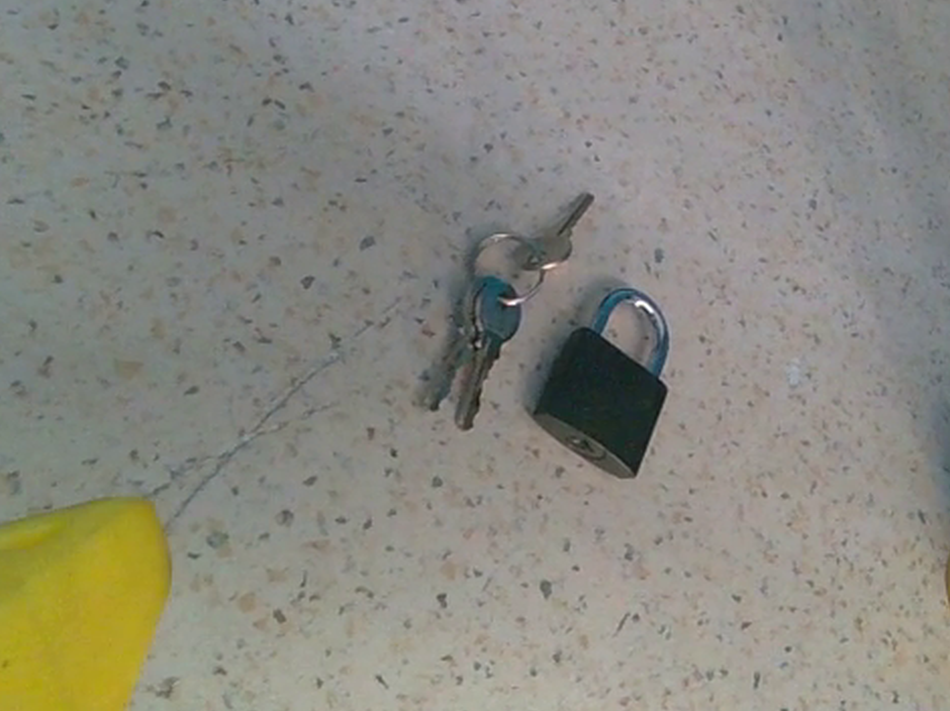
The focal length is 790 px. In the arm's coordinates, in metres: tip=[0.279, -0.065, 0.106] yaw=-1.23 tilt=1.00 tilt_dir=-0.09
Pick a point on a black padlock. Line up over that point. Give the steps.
Black padlock: at (603, 398)
Spot straight below the gripper: (310, 561)
Error right in the picture ≈ 0.068 m
Error up in the picture ≈ 0.042 m
Picture right, in the arm's axes = (cos(yaw), sin(yaw)) = (cos(-1.23), sin(-1.23)) = (0.334, -0.942)
Picture up, in the arm's axes = (-sin(yaw), cos(yaw)) = (0.942, 0.334)
Move = error right × picture right + error up × picture up = 0.068 × (0.334, -0.942) + 0.042 × (0.942, 0.334) = (0.062, -0.050) m
New position = tip + move = (0.279, -0.065) + (0.062, -0.050) = (0.341, -0.115) m
Distance to move = √(0.062² + (-0.050)²) = 0.080 m
Lined up to begin with (within 0.02 m)? 0.080 ≥ 0.02, so no
